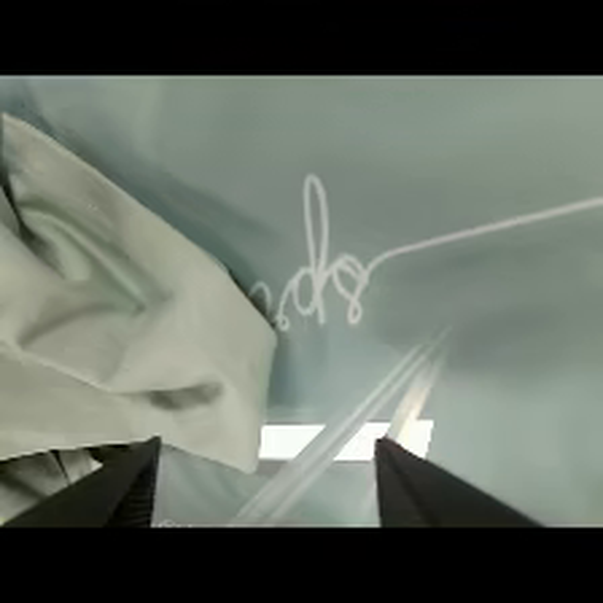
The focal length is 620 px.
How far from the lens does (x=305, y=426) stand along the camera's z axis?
22.9cm

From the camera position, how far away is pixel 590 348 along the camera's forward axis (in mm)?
148

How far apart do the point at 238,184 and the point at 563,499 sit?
13.3 centimetres

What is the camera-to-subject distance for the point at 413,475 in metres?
0.164

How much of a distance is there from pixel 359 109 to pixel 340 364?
0.264ft

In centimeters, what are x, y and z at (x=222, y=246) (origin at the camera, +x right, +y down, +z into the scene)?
(-1.4, -3.1, 21.0)

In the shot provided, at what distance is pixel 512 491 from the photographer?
0.186 metres

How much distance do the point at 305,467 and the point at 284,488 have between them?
0.85 inches

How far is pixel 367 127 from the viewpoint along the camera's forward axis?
15.8 cm

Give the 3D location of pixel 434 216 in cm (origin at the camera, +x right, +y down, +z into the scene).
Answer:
(4.4, -3.1, 15.8)

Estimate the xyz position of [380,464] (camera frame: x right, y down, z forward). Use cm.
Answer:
(3.6, 3.9, 18.9)

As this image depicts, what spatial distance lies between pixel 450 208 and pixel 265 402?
10.5cm

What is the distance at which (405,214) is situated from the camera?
163mm

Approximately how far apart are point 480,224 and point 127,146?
125 millimetres

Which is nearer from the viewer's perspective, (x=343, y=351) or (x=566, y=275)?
(x=566, y=275)

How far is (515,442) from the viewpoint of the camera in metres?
0.176

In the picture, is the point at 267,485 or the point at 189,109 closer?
the point at 189,109

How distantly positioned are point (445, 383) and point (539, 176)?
0.217ft

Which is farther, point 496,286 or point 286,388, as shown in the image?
point 286,388

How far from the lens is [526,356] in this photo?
0.160 meters

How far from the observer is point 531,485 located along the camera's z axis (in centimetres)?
18.1
